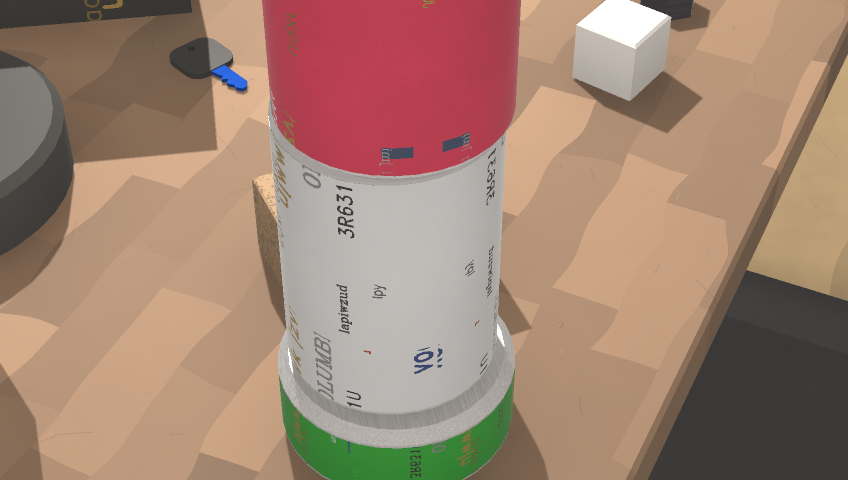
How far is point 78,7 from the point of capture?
0.748m

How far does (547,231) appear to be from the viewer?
2.095 feet

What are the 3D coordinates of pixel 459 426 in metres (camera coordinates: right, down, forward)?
(0.012, 0.064, 0.516)

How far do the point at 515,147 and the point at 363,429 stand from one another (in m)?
0.207

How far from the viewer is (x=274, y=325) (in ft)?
1.960

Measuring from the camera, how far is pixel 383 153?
426 millimetres

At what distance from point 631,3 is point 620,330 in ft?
0.612

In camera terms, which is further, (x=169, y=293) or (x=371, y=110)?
(x=169, y=293)

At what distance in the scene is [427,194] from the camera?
44.9cm

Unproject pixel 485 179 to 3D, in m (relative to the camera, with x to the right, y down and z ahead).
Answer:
(0.019, -0.018, 0.462)

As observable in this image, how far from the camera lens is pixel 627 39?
688mm

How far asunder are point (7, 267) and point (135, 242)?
53mm

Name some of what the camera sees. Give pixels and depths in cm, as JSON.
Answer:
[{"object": "cube", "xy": [621, 47], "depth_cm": 68.9}]

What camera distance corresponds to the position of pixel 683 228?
640mm

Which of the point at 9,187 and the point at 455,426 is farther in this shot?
the point at 9,187

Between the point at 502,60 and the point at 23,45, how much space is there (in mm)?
385

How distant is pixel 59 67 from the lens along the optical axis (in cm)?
72.6
